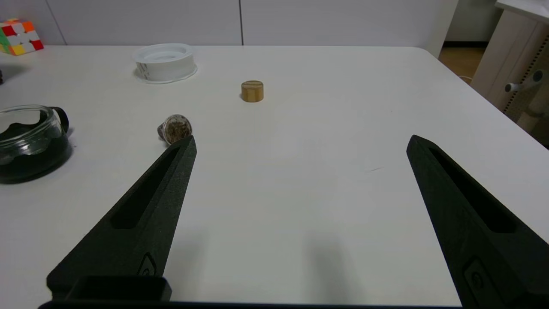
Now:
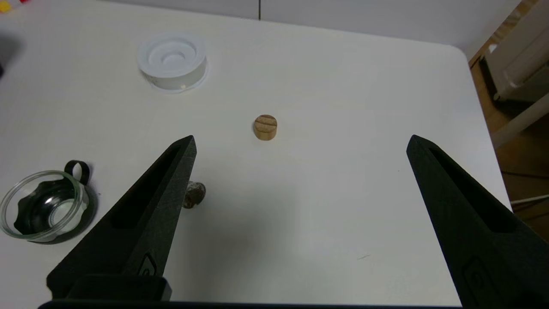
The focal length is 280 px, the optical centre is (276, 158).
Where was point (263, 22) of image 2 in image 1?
[246, 46]
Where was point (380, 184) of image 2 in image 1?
[378, 122]
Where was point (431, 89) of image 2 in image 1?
[406, 68]
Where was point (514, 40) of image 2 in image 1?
hidden
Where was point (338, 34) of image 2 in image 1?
[312, 47]
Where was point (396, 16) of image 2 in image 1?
[359, 25]
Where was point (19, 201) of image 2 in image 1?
out of view
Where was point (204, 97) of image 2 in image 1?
[193, 84]
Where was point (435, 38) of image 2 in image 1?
[398, 42]
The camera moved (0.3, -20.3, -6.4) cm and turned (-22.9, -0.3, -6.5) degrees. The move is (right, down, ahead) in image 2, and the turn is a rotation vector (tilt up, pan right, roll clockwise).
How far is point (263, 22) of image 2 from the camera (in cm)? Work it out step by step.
In image 1: (246, 46)
Lens distortion: small
Without the rotation = (246, 46) rotated by (22.9, 0.3, 6.5) degrees = (263, -123)
Disparity in y = -123 - 22 = -145 px
Pixels from centre = -123 - 158 = -281 px
Depth = (focal length × move down - pixels from centre × move ahead) / disparity = (280 × (-20.3) - (-281) × (-6.4)) / (-145) = (-5684 - 1798.4) / (-145) = -7482.4 / (-145) = 51.6 cm
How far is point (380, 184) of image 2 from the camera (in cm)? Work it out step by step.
In image 1: (378, 122)
Lens distortion: small
Without the rotation = (378, 122) rotated by (22.9, 0.3, 6.5) degrees = (405, 10)
Disparity in y = 10 - 184 = -174 px
Pixels from centre = 10 - 158 = -148 px
Depth = (focal length × move down - pixels from centre × move ahead) / disparity = (280 × (-20.3) - (-148) × (-6.4)) / (-174) = (-5684 - 947.2) / (-174) = -6631.2 / (-174) = 38.1 cm
